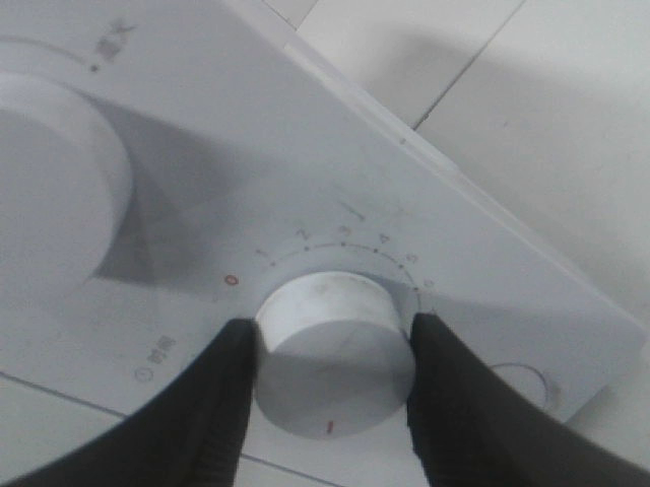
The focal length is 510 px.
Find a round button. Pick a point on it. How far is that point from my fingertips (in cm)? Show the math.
Where the fingertips would meet: at (326, 354), depth ≈ 12.0 cm
Round button: at (66, 180), depth ≈ 8.2 cm
Forward = object depth − fingertip depth = 8.2 − 12.0 = -3.8 cm
Right of the fingertips ≈ -4.2 cm
Down from the fingertips ≈ -3.8 cm
Distance = √(forward² + right² + down²) = √((-3.8)² + (-4.2)² + (-3.8)²) = 6.8 cm
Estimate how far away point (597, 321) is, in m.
0.140
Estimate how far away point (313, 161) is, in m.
0.104
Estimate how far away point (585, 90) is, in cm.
26.7
